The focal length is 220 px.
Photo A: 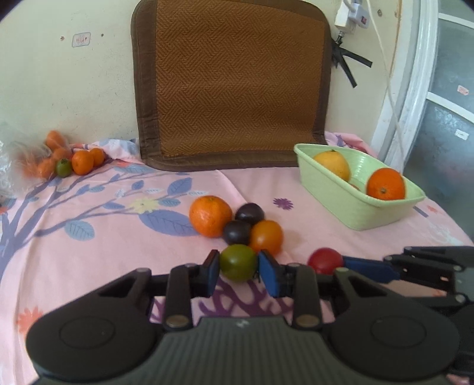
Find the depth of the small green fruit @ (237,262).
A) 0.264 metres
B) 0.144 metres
B)
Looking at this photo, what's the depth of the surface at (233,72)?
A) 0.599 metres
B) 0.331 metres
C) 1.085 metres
B)
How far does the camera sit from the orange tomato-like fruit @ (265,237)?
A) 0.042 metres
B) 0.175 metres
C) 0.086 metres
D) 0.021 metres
B)
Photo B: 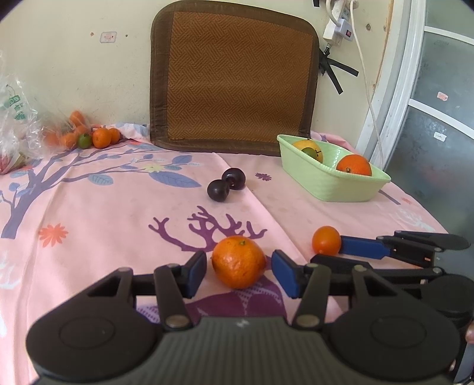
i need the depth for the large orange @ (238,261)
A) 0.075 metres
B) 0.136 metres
B)
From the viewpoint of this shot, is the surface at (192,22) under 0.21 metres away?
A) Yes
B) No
B)
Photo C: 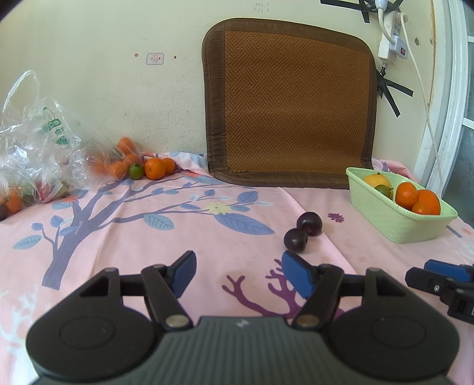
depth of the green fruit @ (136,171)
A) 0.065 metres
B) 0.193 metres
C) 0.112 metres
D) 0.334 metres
D)
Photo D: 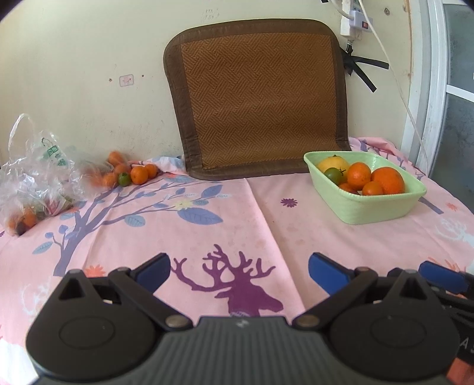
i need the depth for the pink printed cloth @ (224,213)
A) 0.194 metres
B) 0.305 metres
B)
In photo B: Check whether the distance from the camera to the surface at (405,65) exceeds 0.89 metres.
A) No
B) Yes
A)
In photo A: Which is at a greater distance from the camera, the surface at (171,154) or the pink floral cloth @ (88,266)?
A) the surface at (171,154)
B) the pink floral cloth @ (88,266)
A)
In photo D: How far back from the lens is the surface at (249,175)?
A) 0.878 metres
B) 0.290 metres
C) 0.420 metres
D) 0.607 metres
C)
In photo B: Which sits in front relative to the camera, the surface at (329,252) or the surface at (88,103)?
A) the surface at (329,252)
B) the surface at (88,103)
A)
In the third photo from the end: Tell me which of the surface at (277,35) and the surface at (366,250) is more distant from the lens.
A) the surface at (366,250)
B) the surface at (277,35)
B)
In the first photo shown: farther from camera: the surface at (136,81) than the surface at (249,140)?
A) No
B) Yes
A)
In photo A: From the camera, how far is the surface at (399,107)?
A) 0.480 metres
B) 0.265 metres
A)
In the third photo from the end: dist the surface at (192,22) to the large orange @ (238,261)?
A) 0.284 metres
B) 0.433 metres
B)
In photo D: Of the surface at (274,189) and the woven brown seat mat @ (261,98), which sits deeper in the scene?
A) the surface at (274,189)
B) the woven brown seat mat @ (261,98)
B)
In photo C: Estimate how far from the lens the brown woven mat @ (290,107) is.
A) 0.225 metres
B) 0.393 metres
B)
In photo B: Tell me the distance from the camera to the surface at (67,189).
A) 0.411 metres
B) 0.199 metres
B)
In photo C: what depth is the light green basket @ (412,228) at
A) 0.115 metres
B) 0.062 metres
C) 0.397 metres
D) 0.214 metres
D)
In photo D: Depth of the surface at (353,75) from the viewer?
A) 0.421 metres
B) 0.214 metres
A)
